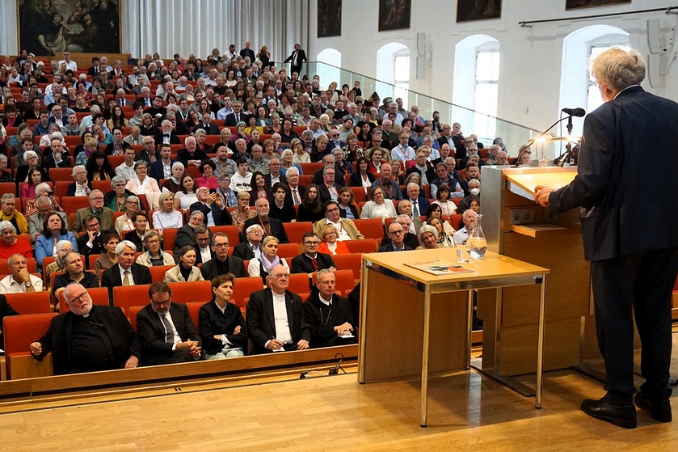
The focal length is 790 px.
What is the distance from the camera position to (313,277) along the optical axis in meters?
5.90

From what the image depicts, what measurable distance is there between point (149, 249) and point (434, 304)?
3201 millimetres

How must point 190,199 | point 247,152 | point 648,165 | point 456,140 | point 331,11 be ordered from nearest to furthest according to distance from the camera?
point 648,165, point 190,199, point 247,152, point 456,140, point 331,11

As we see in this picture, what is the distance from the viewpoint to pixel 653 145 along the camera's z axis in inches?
124

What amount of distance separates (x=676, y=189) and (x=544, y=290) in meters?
0.66

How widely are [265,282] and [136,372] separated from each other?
6.91 feet

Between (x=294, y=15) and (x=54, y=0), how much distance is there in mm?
6300

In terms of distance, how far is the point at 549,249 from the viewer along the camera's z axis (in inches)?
149

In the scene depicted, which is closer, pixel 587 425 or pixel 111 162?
pixel 587 425

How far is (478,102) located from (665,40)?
5068 mm

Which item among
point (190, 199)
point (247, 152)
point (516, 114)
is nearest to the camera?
point (190, 199)

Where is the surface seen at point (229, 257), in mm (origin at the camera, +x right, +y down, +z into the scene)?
(-887, 254, 6364)

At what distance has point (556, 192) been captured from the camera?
10.5ft

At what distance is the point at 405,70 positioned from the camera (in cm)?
1877

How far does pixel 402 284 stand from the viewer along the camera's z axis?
379 cm

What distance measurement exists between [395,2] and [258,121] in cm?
741

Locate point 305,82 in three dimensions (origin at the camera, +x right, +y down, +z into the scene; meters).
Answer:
(-0.64, -2.78, 15.29)

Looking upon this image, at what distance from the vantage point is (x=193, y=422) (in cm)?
327

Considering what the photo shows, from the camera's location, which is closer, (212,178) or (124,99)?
(212,178)

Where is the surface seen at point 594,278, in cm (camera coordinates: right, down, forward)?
(106, 22, 336)

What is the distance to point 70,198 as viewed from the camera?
26.4 ft

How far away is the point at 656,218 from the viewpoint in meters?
3.15

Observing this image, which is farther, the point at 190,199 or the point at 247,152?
the point at 247,152
